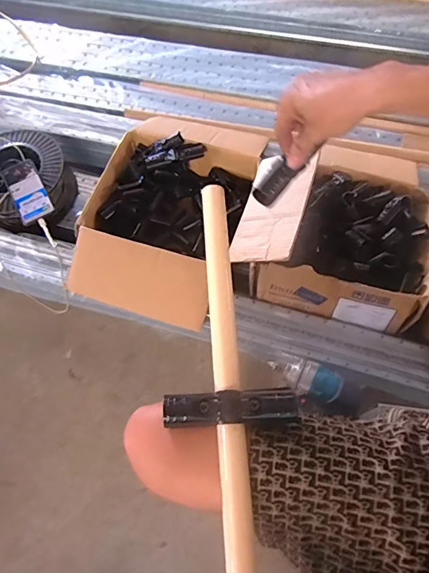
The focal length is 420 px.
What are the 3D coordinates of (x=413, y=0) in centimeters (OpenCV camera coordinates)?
(59.6, -86.0, 126.3)

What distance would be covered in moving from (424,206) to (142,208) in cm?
60.5

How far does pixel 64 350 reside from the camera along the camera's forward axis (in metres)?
0.950

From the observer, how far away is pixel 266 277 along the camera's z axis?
2.665 feet

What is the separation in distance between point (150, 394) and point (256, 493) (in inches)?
20.99

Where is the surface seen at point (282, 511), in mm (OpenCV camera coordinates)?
(65, 214, 414)

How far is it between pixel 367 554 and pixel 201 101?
1084 mm

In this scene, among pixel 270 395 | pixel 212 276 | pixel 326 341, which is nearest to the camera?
pixel 270 395

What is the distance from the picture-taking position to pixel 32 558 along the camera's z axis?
31.02 inches

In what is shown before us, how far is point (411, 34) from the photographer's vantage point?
1.251 m

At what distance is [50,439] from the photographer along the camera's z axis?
87.3 centimetres

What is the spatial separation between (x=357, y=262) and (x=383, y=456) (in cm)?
46.2

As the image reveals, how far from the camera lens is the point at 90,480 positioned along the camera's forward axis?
33.63 inches

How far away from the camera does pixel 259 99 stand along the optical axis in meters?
1.161

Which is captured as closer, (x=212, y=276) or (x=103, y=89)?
(x=212, y=276)

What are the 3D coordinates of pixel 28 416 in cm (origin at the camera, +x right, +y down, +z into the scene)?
(-38.6, 26.7, 88.1)

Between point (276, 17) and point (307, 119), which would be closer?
point (307, 119)

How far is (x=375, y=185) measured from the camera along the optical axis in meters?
0.895

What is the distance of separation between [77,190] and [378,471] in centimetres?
92.8

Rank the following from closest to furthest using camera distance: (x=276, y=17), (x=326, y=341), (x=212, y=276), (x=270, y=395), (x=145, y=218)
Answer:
(x=270, y=395), (x=212, y=276), (x=326, y=341), (x=145, y=218), (x=276, y=17)

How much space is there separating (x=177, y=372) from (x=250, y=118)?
2.276 ft

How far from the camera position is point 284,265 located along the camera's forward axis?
77.3 cm

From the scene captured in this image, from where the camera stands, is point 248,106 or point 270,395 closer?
point 270,395
